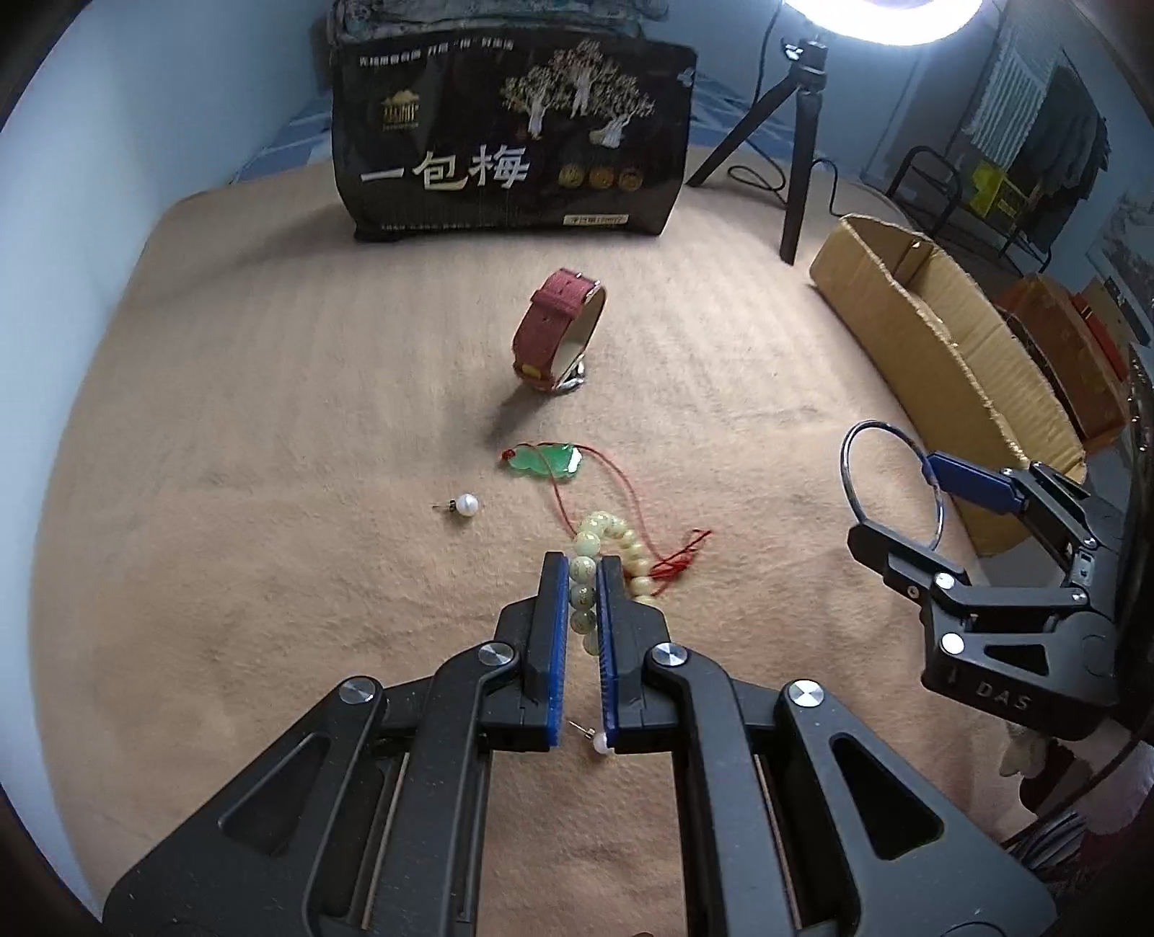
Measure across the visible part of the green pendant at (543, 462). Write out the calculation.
Real size: about 3.2 cm
Edges: (507, 462), (580, 462)
Apparent size = 580 - 507 = 73 px
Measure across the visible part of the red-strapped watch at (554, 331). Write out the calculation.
Real size: about 5.4 cm
Edges: (530, 385), (581, 274)
Apparent size = sqrt((581 - 530)^2 + (385 - 274)^2) = 122 px
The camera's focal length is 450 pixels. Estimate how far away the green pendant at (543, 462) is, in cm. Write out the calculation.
Depth = focal length * real size / apparent size = 450 * 3.2 / 73 = 19.7 cm
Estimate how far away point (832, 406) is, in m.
0.236
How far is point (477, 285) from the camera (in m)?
0.249
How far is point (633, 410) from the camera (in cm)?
21.5
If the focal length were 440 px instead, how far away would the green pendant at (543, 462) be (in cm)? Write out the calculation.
Depth = focal length * real size / apparent size = 440 * 3.2 / 73 = 19.3 cm
